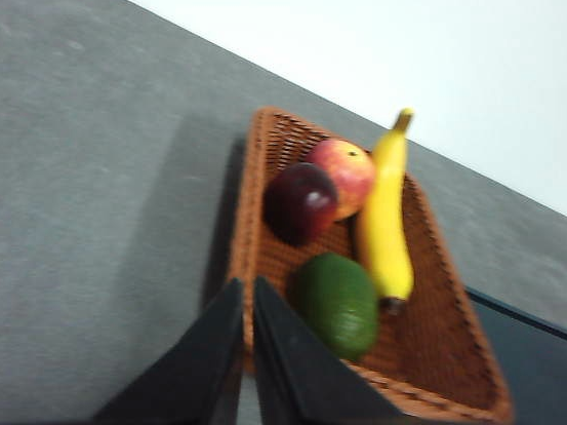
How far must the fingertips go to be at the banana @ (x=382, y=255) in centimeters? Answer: 28.9 centimetres
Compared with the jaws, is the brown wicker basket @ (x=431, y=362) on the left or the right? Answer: Right
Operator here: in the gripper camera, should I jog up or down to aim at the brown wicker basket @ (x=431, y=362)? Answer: Down
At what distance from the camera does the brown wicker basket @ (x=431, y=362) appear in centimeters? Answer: 33.8 centimetres
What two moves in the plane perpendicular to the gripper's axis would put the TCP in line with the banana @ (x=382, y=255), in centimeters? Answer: 11.1 centimetres right, 12.4 centimetres down
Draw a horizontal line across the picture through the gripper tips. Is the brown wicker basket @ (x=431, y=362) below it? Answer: Yes
